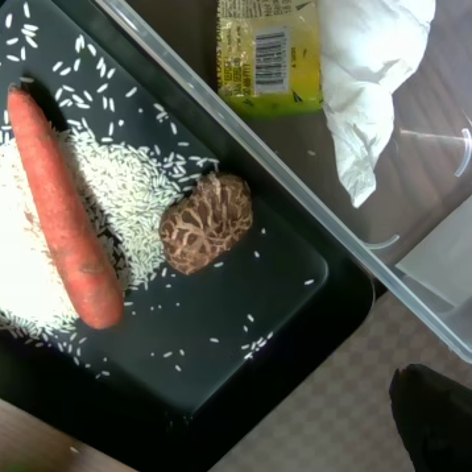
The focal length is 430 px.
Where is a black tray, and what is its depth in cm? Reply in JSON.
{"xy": [164, 417], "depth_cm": 30.9}
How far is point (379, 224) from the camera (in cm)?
28.8
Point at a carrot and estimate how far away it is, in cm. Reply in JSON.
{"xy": [85, 268], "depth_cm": 22.9}
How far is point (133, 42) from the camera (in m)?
0.209
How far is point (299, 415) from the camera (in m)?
0.334
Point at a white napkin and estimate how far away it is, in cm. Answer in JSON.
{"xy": [375, 30], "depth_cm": 21.8}
